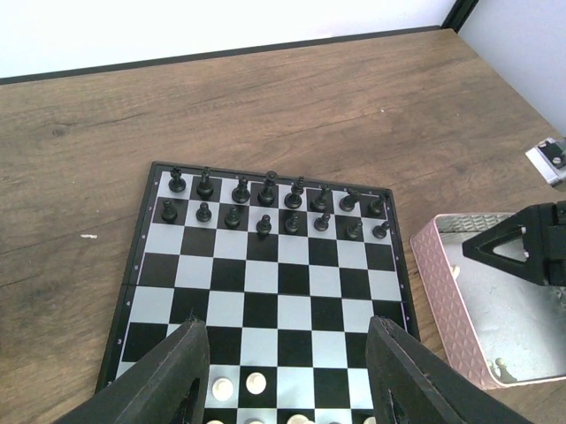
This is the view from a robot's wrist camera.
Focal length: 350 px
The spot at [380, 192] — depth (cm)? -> roughly 42.0 centimetres
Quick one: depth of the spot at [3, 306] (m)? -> roughly 0.294 metres
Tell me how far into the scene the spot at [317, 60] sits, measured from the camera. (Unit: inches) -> roughly 22.0 inches
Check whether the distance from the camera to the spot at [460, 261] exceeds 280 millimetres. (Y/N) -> Y
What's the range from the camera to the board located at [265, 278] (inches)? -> roughly 13.2 inches
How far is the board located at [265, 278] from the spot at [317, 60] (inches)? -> roughly 15.4 inches
